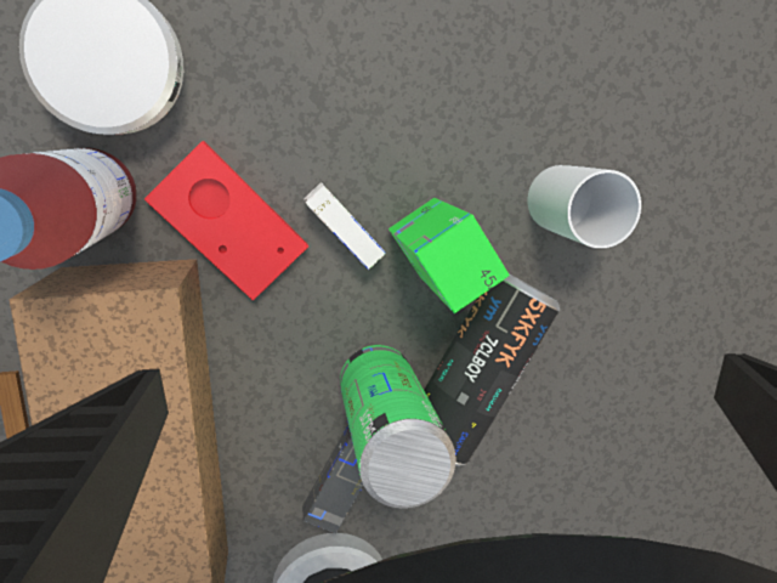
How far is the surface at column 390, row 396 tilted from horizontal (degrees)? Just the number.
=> 90
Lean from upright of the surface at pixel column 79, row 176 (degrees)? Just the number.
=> 1
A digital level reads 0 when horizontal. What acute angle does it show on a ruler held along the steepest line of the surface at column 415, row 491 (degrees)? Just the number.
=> 0
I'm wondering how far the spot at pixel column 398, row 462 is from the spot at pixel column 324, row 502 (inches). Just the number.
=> 6
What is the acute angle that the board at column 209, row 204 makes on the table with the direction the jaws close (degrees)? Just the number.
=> 48
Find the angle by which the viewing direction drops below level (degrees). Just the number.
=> 73
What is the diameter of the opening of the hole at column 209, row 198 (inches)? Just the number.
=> 1
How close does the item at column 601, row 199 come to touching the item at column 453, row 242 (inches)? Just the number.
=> 2
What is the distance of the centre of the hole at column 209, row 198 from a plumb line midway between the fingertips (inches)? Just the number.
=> 3
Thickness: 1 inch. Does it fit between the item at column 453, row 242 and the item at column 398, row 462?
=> Yes.
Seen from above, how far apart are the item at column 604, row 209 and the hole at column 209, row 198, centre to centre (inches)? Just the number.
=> 10
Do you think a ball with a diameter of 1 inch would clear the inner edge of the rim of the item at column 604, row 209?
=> Yes.
